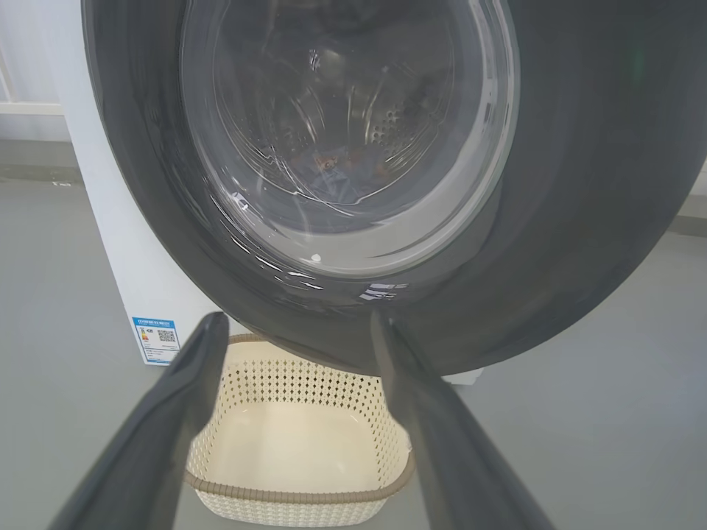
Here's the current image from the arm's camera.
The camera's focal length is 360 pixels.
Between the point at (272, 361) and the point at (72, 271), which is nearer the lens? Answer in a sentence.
The point at (272, 361) is closer.
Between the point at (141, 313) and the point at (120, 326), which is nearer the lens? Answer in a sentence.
The point at (141, 313) is closer.
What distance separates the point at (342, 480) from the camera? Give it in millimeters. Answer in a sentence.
It's about 491 mm away.
